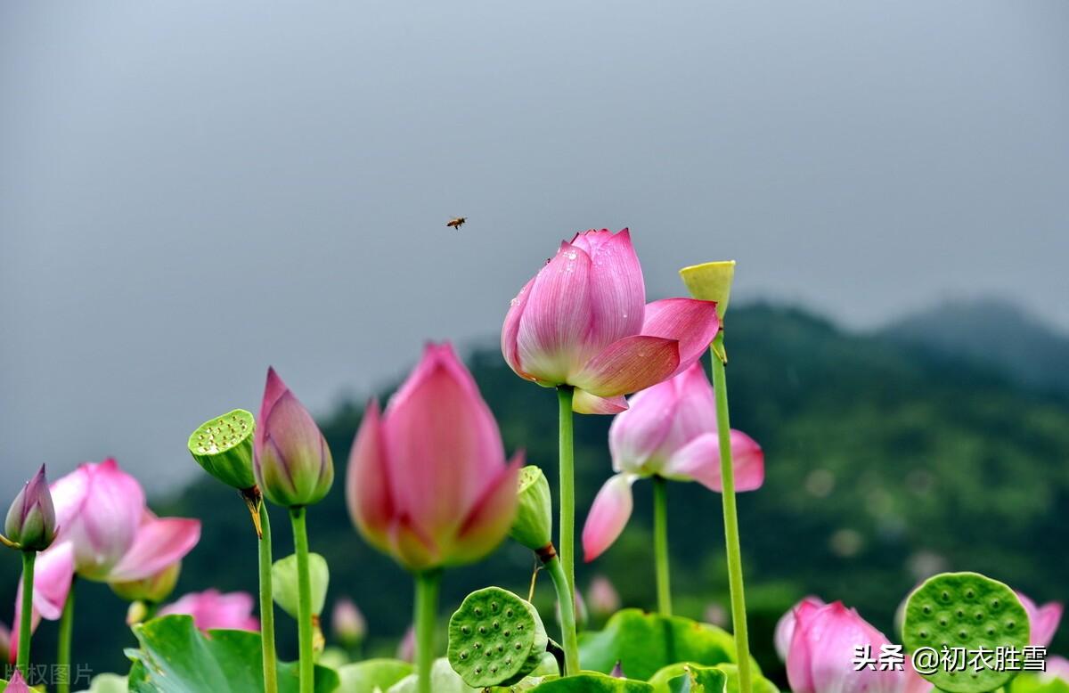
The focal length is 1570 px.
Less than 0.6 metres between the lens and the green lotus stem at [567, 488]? no
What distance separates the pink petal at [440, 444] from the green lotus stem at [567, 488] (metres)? roughly 0.269 metres
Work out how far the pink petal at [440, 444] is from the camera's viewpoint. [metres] roughly 0.784 metres
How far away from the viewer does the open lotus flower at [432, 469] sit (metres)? roughly 0.786 metres
